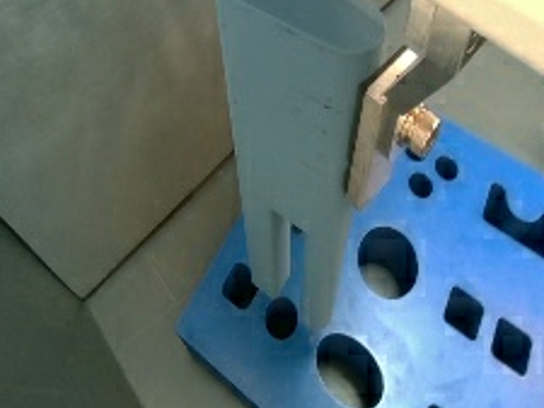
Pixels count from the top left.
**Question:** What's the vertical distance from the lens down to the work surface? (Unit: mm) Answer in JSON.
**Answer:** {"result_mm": 298}

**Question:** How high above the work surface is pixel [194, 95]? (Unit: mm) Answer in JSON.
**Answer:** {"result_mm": 45}

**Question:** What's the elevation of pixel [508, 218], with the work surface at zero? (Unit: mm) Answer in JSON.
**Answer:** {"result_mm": 43}

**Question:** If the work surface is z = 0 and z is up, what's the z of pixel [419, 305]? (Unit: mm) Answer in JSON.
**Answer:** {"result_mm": 49}

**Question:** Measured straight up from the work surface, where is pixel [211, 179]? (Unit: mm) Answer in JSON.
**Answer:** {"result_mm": 0}

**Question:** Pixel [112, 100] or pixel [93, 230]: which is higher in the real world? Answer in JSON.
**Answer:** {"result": "pixel [112, 100]"}

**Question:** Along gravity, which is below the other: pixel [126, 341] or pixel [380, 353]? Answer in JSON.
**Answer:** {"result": "pixel [126, 341]"}

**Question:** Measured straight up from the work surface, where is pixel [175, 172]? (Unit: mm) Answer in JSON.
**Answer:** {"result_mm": 20}

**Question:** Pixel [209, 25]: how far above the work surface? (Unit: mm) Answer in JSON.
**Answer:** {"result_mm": 70}

